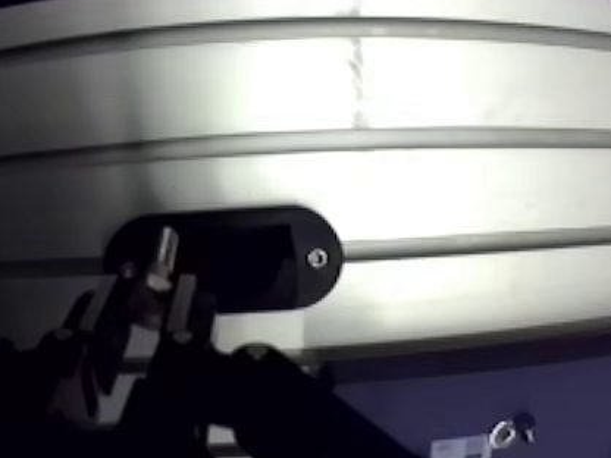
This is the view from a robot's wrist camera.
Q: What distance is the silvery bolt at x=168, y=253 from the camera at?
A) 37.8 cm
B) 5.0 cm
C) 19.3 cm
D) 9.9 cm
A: C) 19.3 cm
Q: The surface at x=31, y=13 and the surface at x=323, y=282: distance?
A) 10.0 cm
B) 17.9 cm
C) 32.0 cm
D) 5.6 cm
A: B) 17.9 cm
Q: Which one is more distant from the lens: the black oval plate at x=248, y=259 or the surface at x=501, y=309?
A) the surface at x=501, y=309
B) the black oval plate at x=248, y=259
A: A) the surface at x=501, y=309
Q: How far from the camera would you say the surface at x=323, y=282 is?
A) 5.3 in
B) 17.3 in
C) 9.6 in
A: C) 9.6 in
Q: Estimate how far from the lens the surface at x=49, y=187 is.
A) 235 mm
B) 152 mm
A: A) 235 mm
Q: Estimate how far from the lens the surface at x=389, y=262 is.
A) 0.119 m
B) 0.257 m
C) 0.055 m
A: B) 0.257 m
